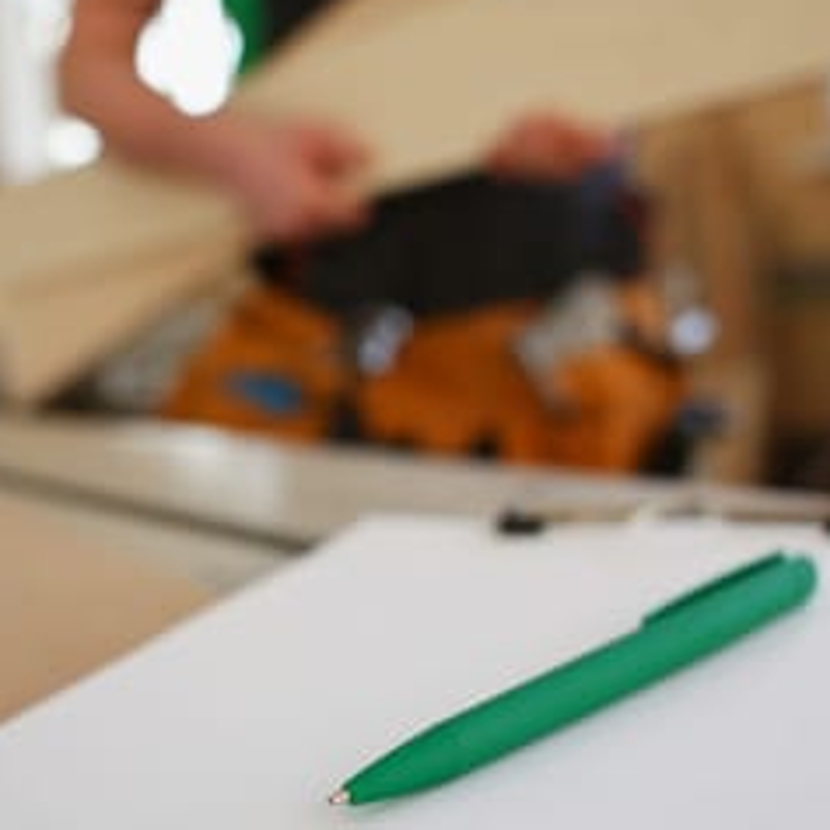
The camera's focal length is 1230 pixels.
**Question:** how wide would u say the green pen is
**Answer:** 0.013m

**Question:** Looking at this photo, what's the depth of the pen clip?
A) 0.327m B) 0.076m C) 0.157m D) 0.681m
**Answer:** A)

